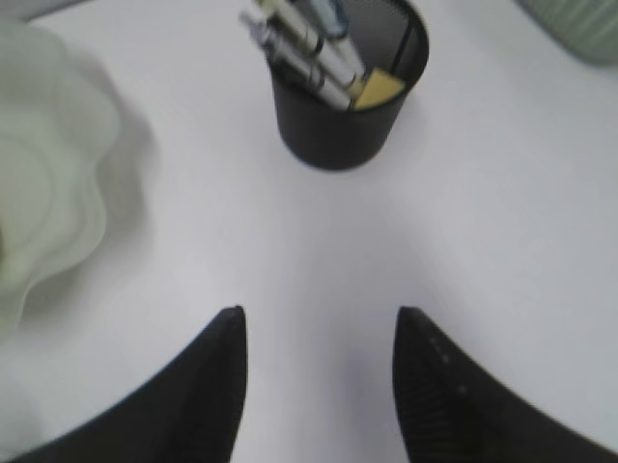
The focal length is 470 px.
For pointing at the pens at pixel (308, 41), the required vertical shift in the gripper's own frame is up.
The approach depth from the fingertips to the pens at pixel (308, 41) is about 153 mm.
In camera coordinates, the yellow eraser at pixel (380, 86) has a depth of 255 mm.
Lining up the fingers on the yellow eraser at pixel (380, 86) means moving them 35 mm to the right and 46 mm up.
